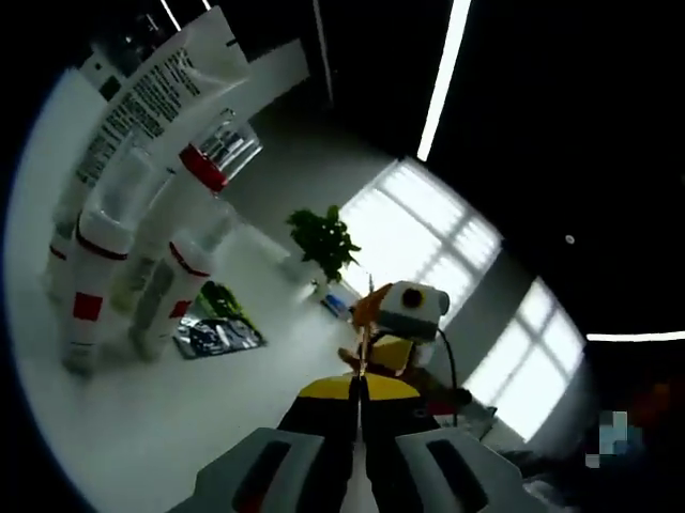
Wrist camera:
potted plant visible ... yes
